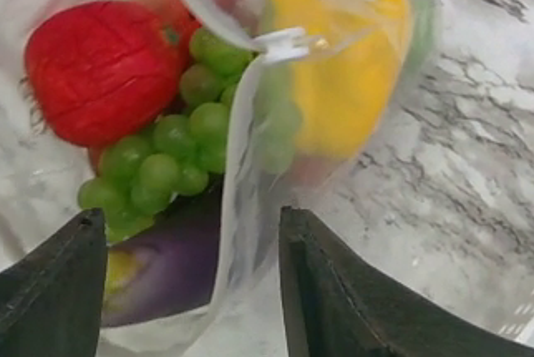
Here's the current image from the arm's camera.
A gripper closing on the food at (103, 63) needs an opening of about 6.5 cm.
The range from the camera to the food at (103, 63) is 27.3 cm.
